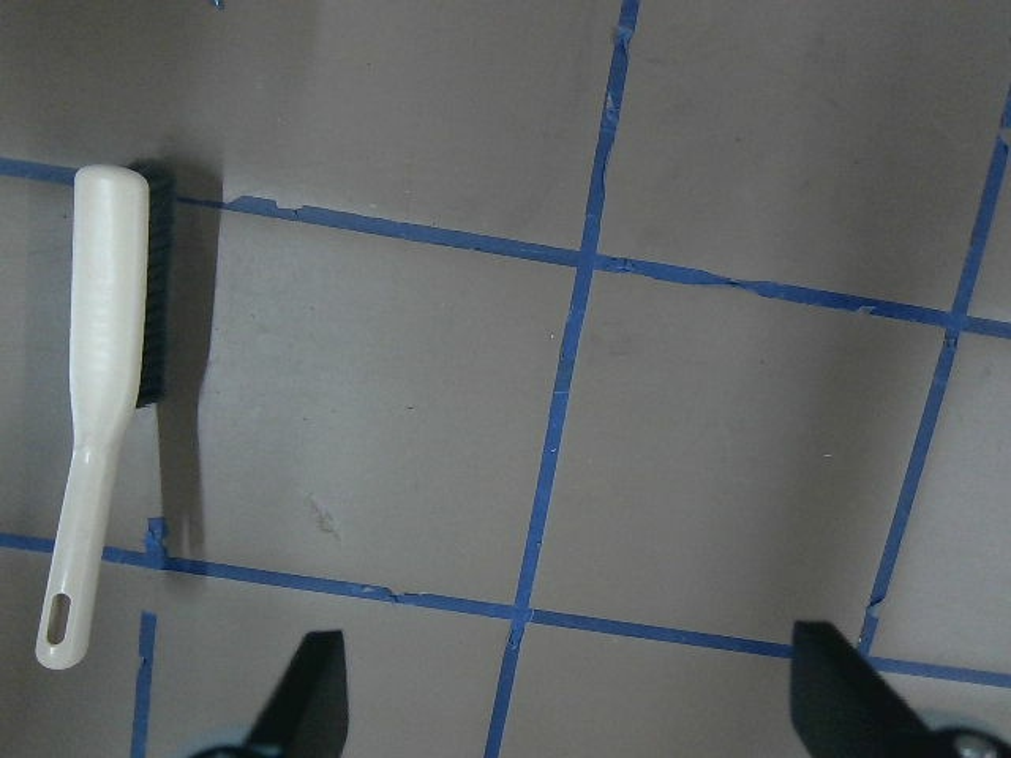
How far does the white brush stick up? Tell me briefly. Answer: As it sits, the white brush is 81 millimeters tall.
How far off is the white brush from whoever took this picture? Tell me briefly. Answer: In camera coordinates, the white brush has a depth of 393 millimeters.
